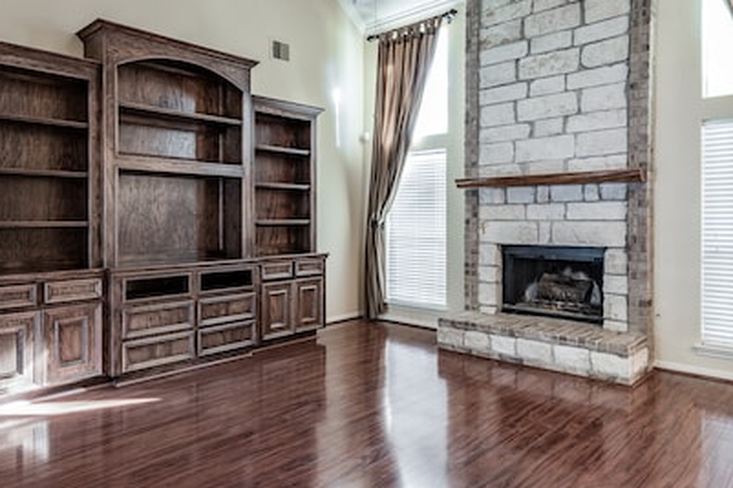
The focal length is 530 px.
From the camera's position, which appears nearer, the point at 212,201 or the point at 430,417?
the point at 430,417

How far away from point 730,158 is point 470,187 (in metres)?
2.23

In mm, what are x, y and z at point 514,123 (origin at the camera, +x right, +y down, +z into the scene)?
(1502, -1241, 5379)

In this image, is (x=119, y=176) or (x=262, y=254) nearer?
(x=119, y=176)

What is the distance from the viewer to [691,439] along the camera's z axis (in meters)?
3.26

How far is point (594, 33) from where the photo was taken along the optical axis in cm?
481

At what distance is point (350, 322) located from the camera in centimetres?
664

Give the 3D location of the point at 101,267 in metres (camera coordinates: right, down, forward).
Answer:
(-2.10, 0.18, 4.13)

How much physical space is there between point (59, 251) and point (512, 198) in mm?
4209

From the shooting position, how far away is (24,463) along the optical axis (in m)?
2.87

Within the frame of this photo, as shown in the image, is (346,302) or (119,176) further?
(346,302)

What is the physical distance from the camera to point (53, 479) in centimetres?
269

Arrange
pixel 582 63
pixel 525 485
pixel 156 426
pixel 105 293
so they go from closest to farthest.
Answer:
pixel 525 485 → pixel 156 426 → pixel 105 293 → pixel 582 63

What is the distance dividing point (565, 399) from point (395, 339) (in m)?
2.17

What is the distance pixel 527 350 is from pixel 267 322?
2.46m

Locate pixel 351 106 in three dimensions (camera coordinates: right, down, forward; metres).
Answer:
(-0.20, -1.78, 6.74)

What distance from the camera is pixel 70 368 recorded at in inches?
154

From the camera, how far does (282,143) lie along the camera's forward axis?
236 inches

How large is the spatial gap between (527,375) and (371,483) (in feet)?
7.48

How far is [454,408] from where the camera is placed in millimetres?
3728

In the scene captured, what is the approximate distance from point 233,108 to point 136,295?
1.99m

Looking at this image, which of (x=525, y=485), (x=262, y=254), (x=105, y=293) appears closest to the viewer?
(x=525, y=485)

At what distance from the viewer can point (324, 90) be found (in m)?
6.38
